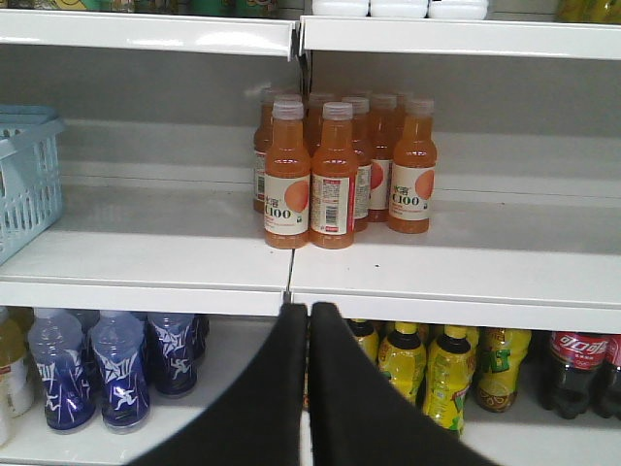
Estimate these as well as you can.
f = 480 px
A gripper closing on the orange juice bottle at 335,160 needs an opening of about 6 centimeters.
The orange juice bottle at 335,160 lies at a distance from the coke at 576,353 of about 48 centimeters.
Of the orange juice bottle at 335,160 and the coke at 576,353, the lower depth value goes to the orange juice bottle.
At full length, the orange juice bottle at 335,160 measures close to 20 centimeters.
